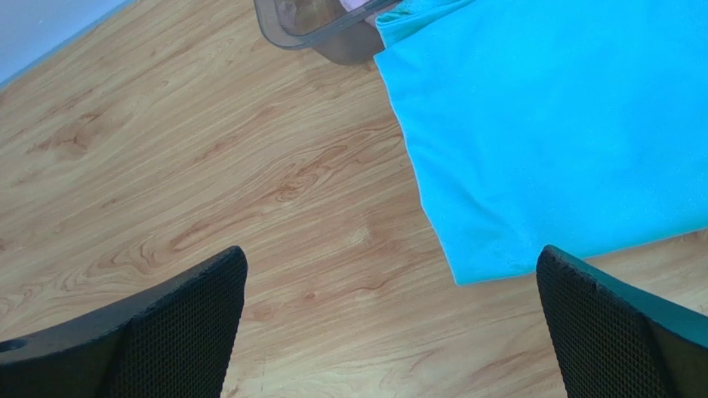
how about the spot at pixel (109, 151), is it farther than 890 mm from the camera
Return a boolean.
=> False
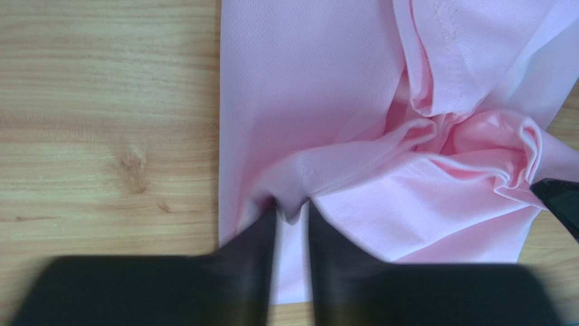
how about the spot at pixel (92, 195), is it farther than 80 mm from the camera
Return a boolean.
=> True
